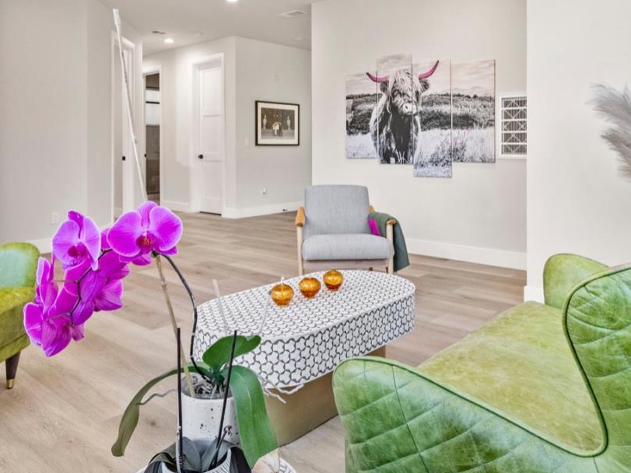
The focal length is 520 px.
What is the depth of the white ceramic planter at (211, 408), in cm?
84.5
